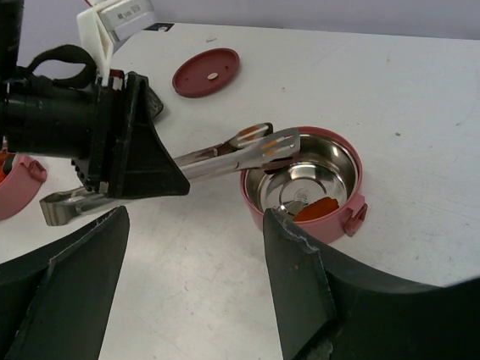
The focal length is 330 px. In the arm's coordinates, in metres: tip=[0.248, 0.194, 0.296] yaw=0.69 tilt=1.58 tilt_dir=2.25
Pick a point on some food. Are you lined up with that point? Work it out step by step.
Food: at (316, 210)
Where the gripper would land if it went straight down: (287, 352)
Error right in the picture ≈ 0.062 m
Error up in the picture ≈ 0.152 m
Picture right, in the arm's axes = (cos(yaw), sin(yaw)) = (cos(0.69), sin(0.69)) = (0.771, 0.637)
Picture up, in the arm's axes = (-sin(yaw), cos(yaw)) = (-0.637, 0.771)
Move = error right × picture right + error up × picture up = 0.062 × (0.771, 0.637) + 0.152 × (-0.637, 0.771) = (-0.049, 0.157) m
New position = tip + move = (0.248, 0.194) + (-0.049, 0.157) = (0.199, 0.351) m
Distance to move = √((-0.049)² + 0.157²) = 0.164 m
Lined up (within 0.02 m)? 0.164 ≥ 0.02, so no
